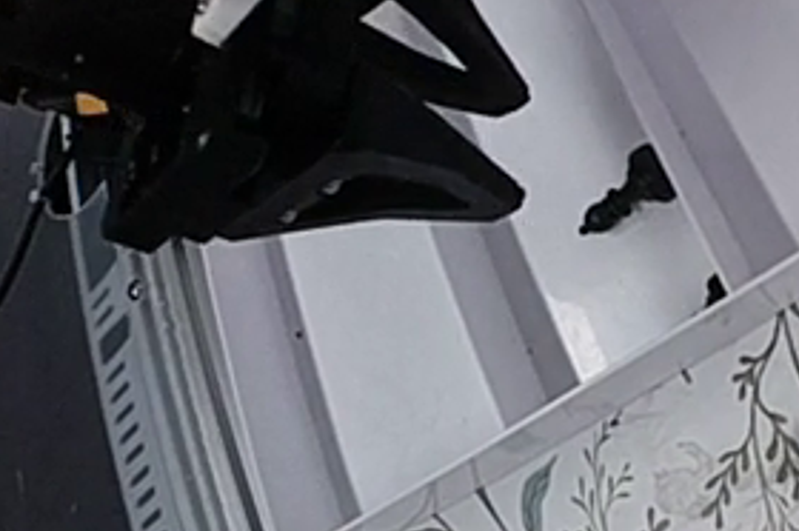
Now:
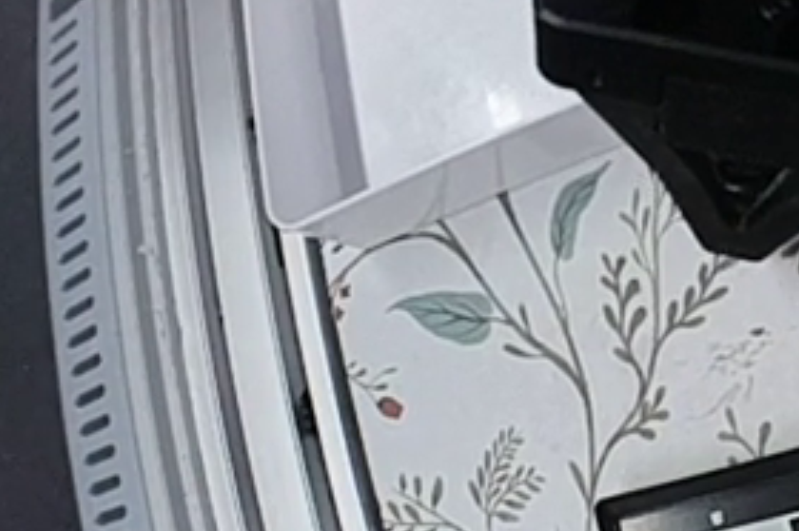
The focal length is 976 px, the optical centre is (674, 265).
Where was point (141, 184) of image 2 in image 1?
[205, 504]
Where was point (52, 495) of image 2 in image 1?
out of view
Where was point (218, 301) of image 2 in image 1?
out of view
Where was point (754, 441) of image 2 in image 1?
out of view
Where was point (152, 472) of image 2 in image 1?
out of view
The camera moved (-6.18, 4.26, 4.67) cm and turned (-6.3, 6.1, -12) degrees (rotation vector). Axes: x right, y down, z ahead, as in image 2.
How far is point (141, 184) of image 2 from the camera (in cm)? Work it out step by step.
Match in image 1: (205, 504)
Lens distortion: too large to triangulate
Depth ≈ 31.1 cm
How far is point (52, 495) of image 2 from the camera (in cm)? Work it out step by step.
Match in image 1: out of view, so can't triangulate
Depth ≈ 30.3 cm
